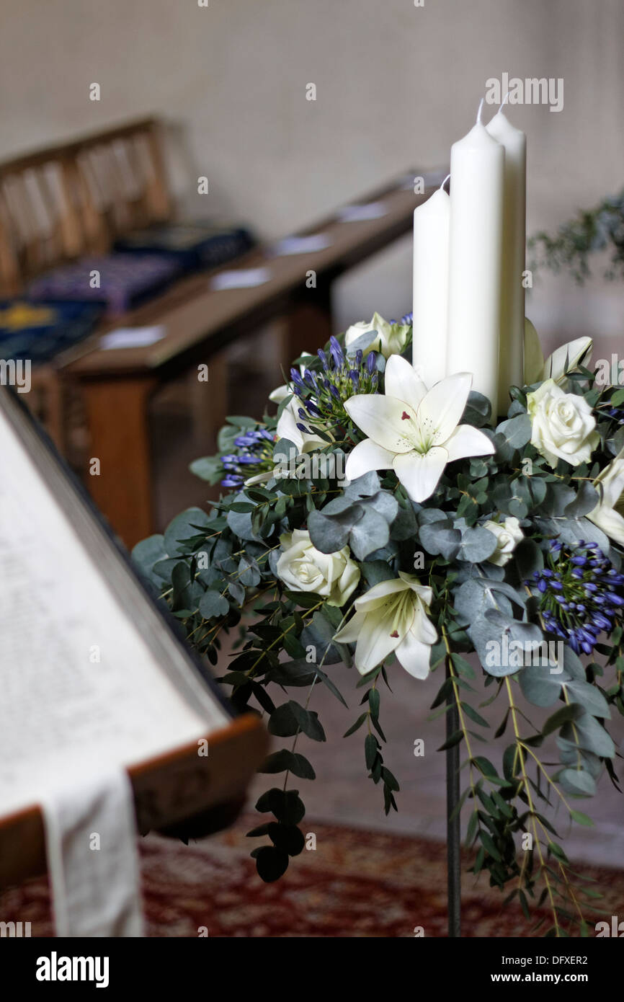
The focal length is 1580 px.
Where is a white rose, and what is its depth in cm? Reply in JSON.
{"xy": [562, 425], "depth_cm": 143.5}
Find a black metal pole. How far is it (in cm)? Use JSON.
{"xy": [454, 822], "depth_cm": 156.5}
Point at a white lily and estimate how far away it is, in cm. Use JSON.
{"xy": [413, 429], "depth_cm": 147.5}
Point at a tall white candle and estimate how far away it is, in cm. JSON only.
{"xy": [477, 257], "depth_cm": 144.7}
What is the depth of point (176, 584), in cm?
156.8
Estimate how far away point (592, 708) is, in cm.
138.7
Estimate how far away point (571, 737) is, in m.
1.389
